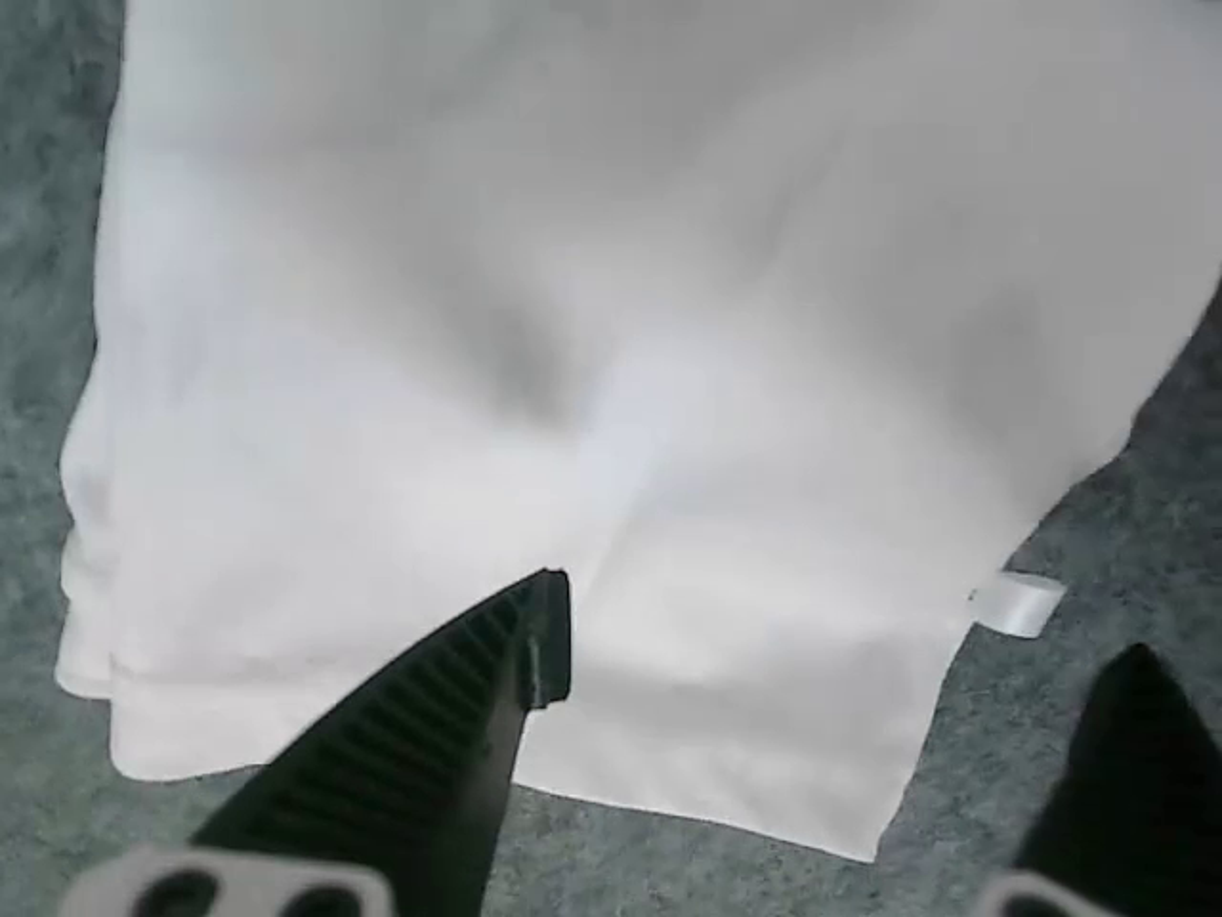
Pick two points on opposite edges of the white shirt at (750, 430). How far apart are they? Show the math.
Physical span: about 19.4 cm
Opposite edges: (69, 430), (1129, 430)
Span in the image = 1129 - 69 = 1060 px
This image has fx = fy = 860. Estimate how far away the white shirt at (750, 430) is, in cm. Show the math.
Depth = focal length * physical span / span in the image = 860 * 19.4 / 1060 = 15.7 cm
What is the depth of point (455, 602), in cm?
17.4
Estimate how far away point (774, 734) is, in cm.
19.1
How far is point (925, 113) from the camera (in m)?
0.14
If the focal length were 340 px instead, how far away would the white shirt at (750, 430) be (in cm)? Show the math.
Depth = focal length * physical span / span in the image = 340 * 19.4 / 1060 = 6.2 cm
